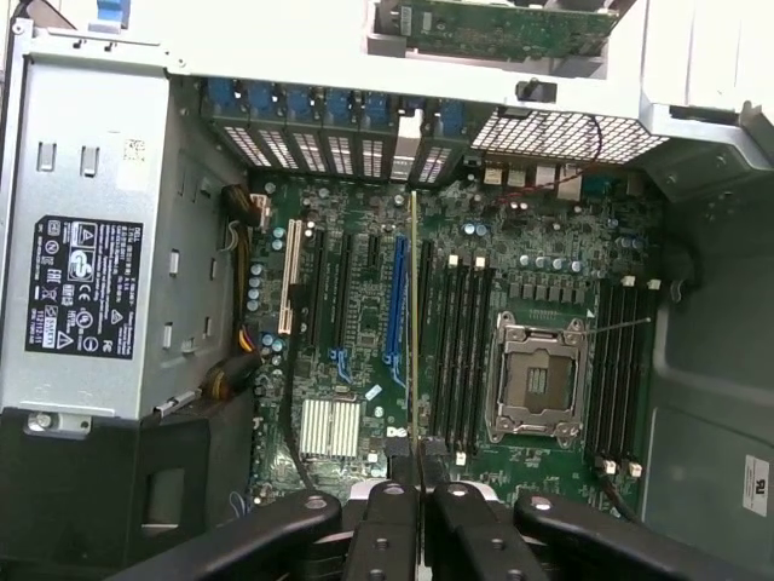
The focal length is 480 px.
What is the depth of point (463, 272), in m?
0.367
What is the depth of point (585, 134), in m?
0.290
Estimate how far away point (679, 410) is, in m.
0.344
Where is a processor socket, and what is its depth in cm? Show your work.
Pixel: (536, 363)
Endpoints: (533, 434), (540, 329)
Size in the image = √((540 − 533)² + (434 − 329)²) = 105 px
True size ≈ 8.2 cm
Distance = focal length × true size / size in the image = 480 × 8.2 / 105 = 37.5 cm
